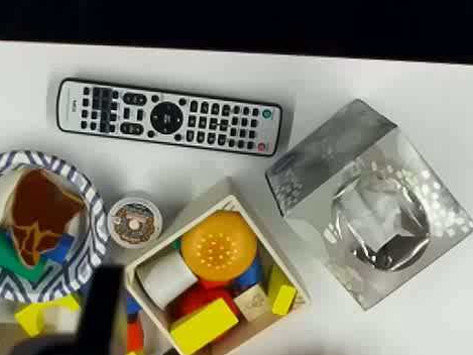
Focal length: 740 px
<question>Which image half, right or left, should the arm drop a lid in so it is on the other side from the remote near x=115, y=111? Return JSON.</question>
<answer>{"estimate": "right"}</answer>
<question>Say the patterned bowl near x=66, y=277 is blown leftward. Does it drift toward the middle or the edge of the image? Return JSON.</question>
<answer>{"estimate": "the edge"}</answer>
